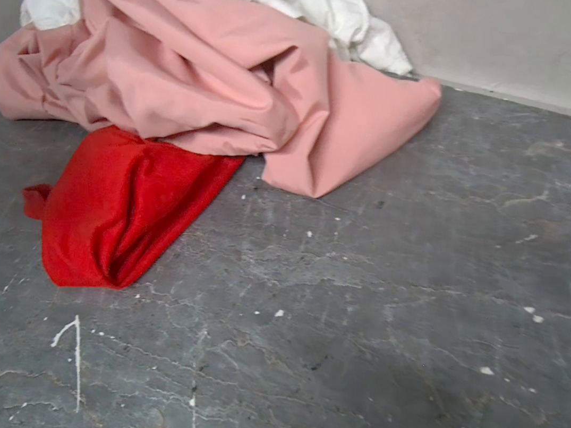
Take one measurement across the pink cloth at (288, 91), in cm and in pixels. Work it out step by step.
Actual size ≈ 37.5 cm
Endpoints: (49, 29), (422, 127)
Size in pixels = √((422 − 49)² + (127 − 29)²) = 386 px
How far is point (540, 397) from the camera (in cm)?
21.1
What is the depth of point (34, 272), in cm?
29.6
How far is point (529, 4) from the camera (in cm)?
32.4
